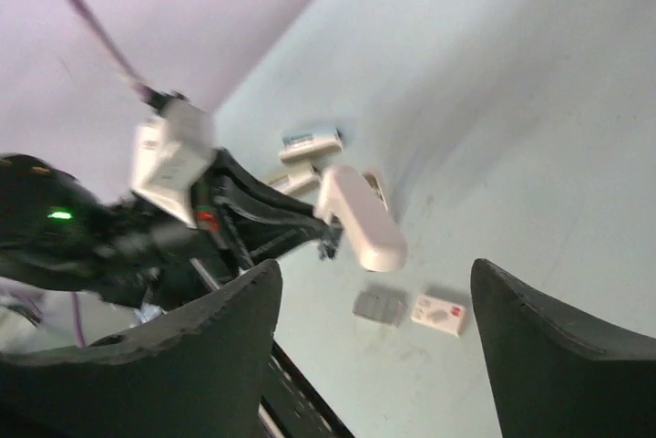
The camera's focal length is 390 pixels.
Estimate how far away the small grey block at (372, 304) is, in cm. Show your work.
Real size ≈ 6.1 cm
Endpoints: (355, 299), (401, 313)
Apparent size = sqrt((401 - 355)^2 + (313 - 299)^2) = 48 px
Depth = focal length * real size / apparent size = 390 * 6.1 / 48 = 49.6 cm
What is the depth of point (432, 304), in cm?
43.2
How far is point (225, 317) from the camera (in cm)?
9.4
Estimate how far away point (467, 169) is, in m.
0.499
